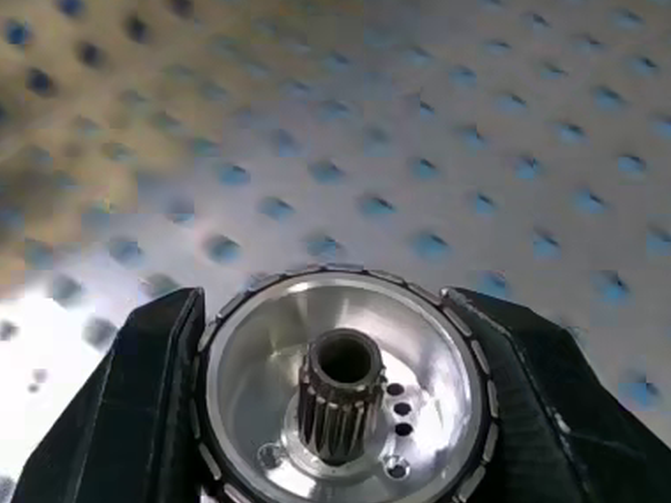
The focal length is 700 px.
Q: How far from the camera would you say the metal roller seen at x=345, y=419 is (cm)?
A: approx. 7.6cm
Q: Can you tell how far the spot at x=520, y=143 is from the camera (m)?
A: approx. 0.162m
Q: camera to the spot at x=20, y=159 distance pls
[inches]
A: approx. 6.4in
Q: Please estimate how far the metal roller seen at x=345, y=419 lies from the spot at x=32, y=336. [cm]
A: approx. 8.3cm
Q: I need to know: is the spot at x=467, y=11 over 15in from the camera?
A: no
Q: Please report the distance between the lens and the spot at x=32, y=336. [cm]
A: approx. 13.2cm
